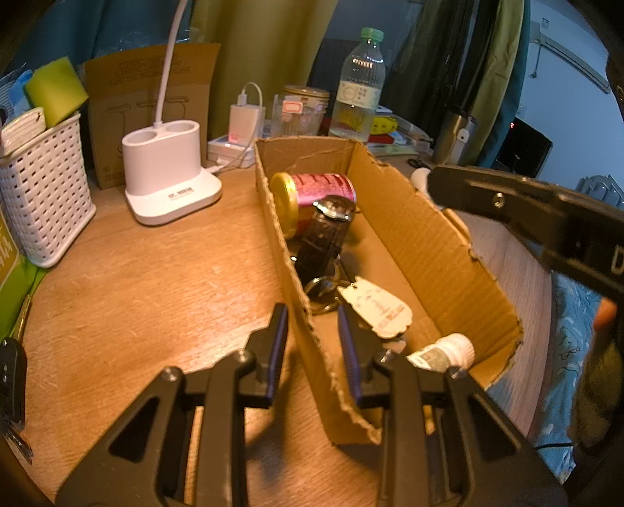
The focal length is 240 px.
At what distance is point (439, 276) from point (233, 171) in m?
0.269

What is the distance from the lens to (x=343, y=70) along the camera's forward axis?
0.265 meters

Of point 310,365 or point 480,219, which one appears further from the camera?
point 480,219

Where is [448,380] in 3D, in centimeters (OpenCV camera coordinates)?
(4.6, 4.2, 6.1)

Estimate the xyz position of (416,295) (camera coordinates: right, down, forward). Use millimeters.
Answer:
(93, 36, 191)

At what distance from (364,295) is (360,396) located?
0.081 metres

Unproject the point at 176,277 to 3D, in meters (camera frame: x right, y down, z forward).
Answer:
(-0.102, 0.019, 0.163)

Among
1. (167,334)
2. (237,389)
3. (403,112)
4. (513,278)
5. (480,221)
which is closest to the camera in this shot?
(237,389)

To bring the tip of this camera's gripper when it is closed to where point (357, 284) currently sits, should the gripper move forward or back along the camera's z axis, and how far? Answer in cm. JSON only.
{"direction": "forward", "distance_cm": 1.9}

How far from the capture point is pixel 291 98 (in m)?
0.285

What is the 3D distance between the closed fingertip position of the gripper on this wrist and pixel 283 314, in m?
0.025

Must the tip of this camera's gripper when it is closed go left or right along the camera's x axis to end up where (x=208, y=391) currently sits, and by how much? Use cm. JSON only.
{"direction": "left", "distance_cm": 3.0}

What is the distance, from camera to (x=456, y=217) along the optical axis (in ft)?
0.505

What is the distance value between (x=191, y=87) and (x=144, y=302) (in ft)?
0.777

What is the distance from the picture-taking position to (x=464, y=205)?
0.263ft

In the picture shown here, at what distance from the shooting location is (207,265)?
0.585 ft

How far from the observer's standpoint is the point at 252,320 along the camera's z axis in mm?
153

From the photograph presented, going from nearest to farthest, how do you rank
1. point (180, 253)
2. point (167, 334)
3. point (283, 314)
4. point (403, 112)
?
point (283, 314)
point (167, 334)
point (180, 253)
point (403, 112)

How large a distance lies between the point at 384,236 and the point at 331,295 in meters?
0.095

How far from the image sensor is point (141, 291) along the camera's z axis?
145 mm

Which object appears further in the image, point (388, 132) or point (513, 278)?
point (388, 132)

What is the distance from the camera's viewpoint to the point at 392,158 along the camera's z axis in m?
0.459

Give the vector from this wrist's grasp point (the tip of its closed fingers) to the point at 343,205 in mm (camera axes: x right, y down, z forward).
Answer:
(23, -66, 22)

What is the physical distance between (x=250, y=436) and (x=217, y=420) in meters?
0.075

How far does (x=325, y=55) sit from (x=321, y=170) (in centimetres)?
43.9

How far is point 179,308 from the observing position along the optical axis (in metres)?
0.146

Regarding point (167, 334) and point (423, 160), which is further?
point (423, 160)
